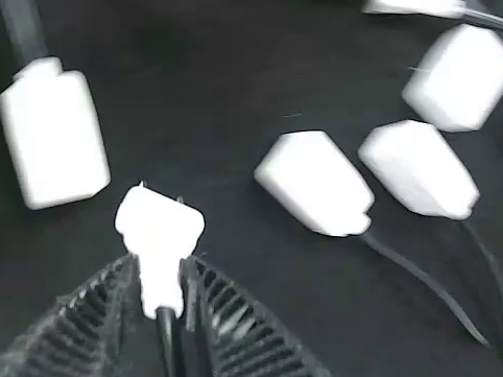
What's the minimum gripper opening that fits around the white plug located at (305, 171)? Answer: 0.037 m
What's the camera depth reading for the white plug located at (305, 171)? Answer: 0.224 m
